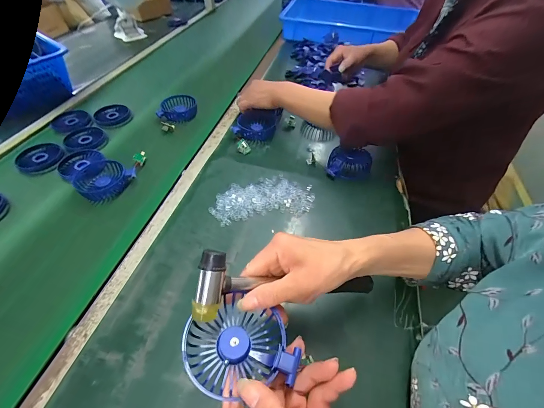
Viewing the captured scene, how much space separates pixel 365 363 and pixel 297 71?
31.78 inches

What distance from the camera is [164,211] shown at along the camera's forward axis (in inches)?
18.48

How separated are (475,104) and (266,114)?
414mm

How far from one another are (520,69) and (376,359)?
490 millimetres

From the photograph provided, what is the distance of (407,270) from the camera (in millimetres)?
309

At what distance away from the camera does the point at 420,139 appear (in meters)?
0.508

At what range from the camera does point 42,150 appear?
565mm

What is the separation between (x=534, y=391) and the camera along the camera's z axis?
18.0 cm

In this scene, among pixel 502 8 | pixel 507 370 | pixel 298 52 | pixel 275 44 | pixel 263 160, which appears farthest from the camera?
pixel 275 44

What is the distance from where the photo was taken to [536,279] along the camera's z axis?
224 millimetres

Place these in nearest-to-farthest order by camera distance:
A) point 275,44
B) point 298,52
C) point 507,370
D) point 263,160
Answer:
1. point 507,370
2. point 263,160
3. point 298,52
4. point 275,44

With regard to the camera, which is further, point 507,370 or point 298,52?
point 298,52

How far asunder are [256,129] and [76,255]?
23.47 inches

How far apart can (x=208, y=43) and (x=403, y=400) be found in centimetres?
168.1

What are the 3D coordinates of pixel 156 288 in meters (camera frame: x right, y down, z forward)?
(-0.164, 0.121, 0.374)

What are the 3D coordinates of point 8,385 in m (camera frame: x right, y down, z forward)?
(-0.567, 0.391, 0.568)

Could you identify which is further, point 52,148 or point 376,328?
point 52,148

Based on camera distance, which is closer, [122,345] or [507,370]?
[507,370]

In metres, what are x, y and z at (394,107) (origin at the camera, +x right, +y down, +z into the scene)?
(0.211, -0.167, 0.455)

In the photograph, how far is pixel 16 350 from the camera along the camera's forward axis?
0.598 m

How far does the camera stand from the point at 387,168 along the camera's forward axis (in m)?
0.553

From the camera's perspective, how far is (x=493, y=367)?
0.207 meters

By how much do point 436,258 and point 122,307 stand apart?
40.1cm
